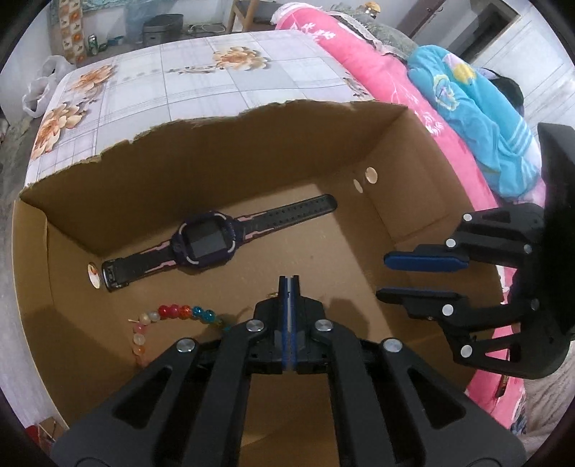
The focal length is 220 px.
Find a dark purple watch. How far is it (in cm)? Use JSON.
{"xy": [207, 243], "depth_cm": 16.5}
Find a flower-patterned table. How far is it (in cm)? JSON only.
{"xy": [187, 79], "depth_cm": 24.0}
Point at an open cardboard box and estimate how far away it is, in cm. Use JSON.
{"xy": [223, 169], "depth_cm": 13.7}
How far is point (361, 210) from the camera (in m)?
0.242
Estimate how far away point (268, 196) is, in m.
0.208
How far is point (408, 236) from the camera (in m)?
0.215
